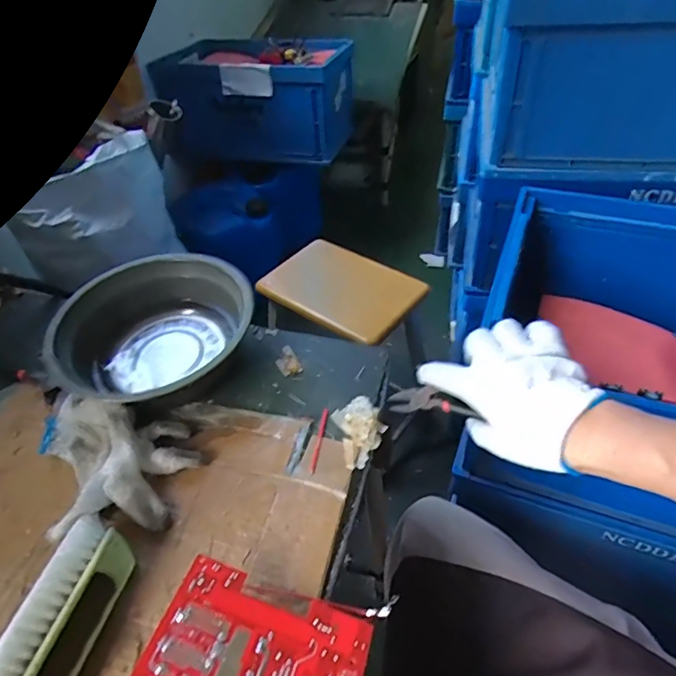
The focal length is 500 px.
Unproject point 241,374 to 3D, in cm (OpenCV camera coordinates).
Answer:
(-9.6, 3.6, 49.6)

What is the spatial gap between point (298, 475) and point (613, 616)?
0.36 meters

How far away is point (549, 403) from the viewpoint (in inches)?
14.24

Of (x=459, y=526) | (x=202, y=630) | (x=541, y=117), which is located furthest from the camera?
(x=541, y=117)

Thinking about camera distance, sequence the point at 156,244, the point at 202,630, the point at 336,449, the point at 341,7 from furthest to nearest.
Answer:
1. the point at 341,7
2. the point at 156,244
3. the point at 336,449
4. the point at 202,630

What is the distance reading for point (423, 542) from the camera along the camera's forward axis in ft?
1.98

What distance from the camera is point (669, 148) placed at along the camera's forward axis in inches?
29.61

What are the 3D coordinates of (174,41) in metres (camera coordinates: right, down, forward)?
(-0.495, -0.897, 1.510)

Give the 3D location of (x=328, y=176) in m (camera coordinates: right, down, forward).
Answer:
(-0.036, -0.625, 1.935)

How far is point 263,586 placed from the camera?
0.36m

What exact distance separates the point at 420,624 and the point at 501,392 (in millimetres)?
308

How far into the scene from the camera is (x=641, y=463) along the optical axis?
32.7cm

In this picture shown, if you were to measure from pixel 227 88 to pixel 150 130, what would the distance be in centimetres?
43.1

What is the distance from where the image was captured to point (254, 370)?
501 mm

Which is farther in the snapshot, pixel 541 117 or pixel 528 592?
pixel 541 117

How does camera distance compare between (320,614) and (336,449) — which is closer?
(320,614)

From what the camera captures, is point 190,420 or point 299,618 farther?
point 190,420

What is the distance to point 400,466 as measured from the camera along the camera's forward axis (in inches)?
47.52

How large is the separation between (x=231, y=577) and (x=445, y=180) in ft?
4.74

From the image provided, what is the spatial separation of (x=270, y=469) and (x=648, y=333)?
584mm

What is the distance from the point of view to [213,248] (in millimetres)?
1355

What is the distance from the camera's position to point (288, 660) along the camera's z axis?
0.31 m

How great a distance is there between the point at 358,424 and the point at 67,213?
2.426 ft
